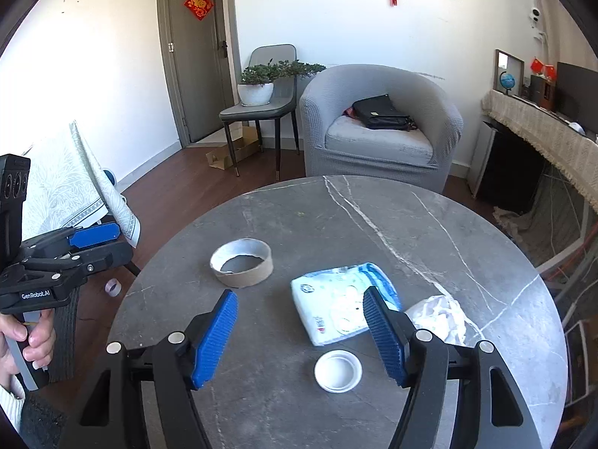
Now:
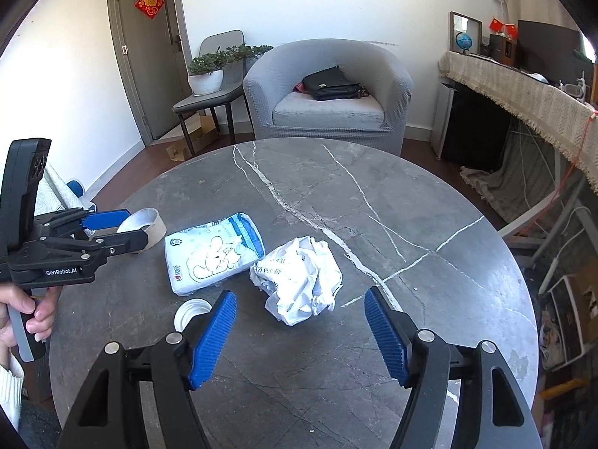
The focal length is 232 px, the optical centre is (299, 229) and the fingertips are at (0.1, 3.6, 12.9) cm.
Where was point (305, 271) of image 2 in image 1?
[448, 327]
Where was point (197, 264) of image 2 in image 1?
[341, 316]
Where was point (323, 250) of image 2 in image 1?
[457, 309]
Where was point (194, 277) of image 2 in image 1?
[340, 329]
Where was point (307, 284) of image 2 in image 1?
[449, 337]
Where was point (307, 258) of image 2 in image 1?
[450, 317]
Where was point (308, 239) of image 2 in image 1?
[445, 298]
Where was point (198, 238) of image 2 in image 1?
[328, 285]
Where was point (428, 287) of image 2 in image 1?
[507, 335]
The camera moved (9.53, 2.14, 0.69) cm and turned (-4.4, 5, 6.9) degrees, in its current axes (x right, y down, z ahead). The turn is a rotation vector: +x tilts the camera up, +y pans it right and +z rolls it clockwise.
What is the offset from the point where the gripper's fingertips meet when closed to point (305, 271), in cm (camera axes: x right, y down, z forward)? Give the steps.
Match in image 1: (448, 327)
Lens distortion: too large to triangulate
Estimated depth ≈ 13.1 cm
Right of the camera = (x - centre x) · depth / focal length = (305 - 299) · 13.1 / 232 = 0.3 cm
Down from the camera = (y - centre y) · depth / focal length = (271 - 229) · 13.1 / 232 = 2.4 cm
Offset = (right, down, depth) - fingertips = (0.3, 2.4, 13.1) - (0.1, 3.6, 12.9) = (0.2, -1.2, 0.2) cm
Between the fingers? maybe
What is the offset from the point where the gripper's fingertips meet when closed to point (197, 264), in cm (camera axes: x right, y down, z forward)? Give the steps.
Match in image 1: (341, 316)
Lens distortion: too large to triangulate
Estimated depth ≈ 15.3 cm
Right of the camera ≈ -7.3 cm
Down from the camera ≈ 2.5 cm
Offset = (right, down, depth) - fingertips = (-7.3, 2.5, 15.3) - (0.1, 3.6, 12.9) = (-7.4, -1.1, 2.4) cm
Between the fingers? no
